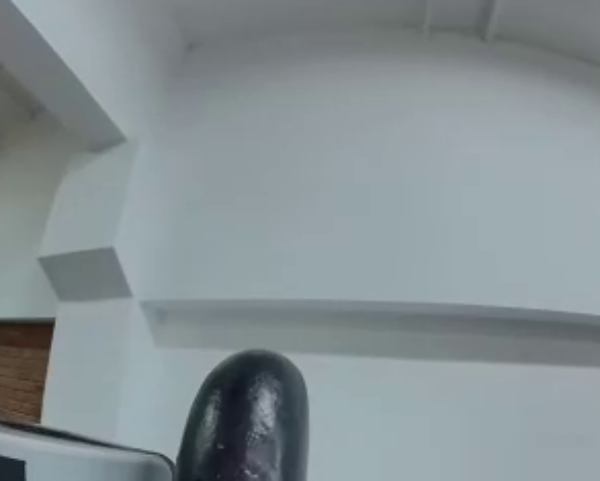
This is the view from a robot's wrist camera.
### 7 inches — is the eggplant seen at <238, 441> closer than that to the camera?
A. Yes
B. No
A

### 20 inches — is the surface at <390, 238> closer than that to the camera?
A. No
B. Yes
A

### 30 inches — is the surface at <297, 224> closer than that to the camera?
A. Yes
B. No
B

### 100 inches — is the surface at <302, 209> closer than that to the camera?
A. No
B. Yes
B

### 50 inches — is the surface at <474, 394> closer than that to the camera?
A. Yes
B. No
A

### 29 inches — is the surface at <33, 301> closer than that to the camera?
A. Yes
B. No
B

